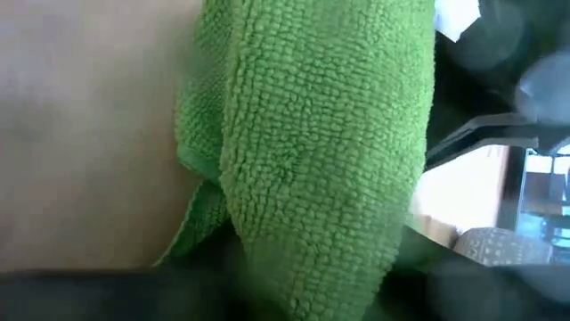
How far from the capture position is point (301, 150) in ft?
0.224

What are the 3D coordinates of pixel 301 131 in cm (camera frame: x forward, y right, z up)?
(6.9, 0.4, 0.6)

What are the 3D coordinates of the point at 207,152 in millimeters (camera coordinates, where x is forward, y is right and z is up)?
(91, -24, 2)

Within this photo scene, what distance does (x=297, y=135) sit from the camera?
0.069 metres

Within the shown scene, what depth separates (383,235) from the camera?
2.54 inches

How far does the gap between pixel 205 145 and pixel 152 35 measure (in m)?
0.036

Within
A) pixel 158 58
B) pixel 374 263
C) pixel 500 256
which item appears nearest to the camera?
pixel 374 263

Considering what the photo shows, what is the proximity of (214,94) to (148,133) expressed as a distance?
0.023 metres

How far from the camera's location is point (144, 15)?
83 millimetres

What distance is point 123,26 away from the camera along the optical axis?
7.9 cm

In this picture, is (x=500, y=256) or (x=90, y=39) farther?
(x=500, y=256)

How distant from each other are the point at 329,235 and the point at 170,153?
0.056 metres

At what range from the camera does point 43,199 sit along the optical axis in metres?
0.070

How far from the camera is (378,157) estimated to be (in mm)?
66

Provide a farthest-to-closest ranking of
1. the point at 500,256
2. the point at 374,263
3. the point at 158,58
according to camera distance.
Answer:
the point at 500,256 → the point at 158,58 → the point at 374,263

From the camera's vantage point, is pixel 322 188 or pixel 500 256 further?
pixel 500 256

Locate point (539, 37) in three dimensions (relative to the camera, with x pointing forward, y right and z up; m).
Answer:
(0.106, 0.094, 0.045)

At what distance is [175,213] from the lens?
9.3 cm

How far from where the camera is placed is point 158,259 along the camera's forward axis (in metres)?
0.090

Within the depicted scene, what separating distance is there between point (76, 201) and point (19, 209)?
11mm

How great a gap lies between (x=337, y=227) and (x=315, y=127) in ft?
0.076

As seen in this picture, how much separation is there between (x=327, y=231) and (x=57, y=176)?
0.067 metres
